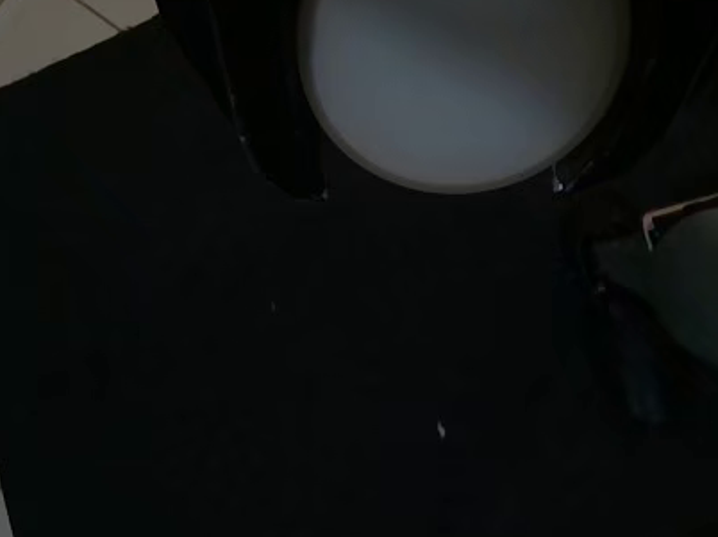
is the camera less than 10 cm away from the white round-bottomed container seen at (463,29)
True or false? Answer: true
Please report the distance between the lens and pixel (601,523). Answer: 49.8 cm
Compute the depth of the black mat seen at (256,454) in camera coordinates. Answer: 55.4 cm
Could you estimate how far pixel (549,238) is from the camera? Answer: 54.3 cm
What is the depth value of pixel (415,254)? Answer: 56.5 cm
